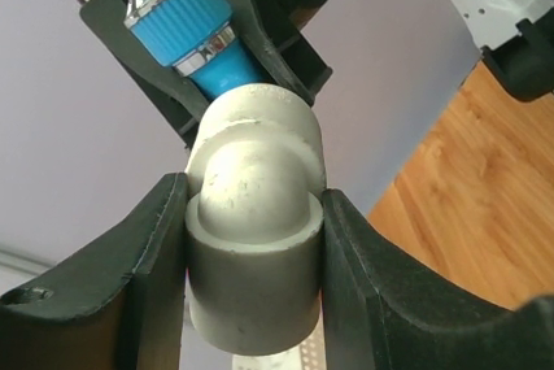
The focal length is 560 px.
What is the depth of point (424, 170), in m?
0.841
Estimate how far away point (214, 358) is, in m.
1.059
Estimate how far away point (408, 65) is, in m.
0.895
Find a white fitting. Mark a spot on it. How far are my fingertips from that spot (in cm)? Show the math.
Where the fingertips would meet: at (256, 196), depth ≈ 14.9 cm
White fitting: at (254, 160), depth ≈ 12.9 cm
Ahead = object depth - fingertip depth = 12.9 - 14.9 = -2.0 cm
Right of the fingertips ≈ 0.0 cm
Down from the fingertips ≈ -1.1 cm
Total distance = √(ahead² + right² + down²) = √((-2.0)² + 0.0² + (-1.1)²) = 2.3 cm
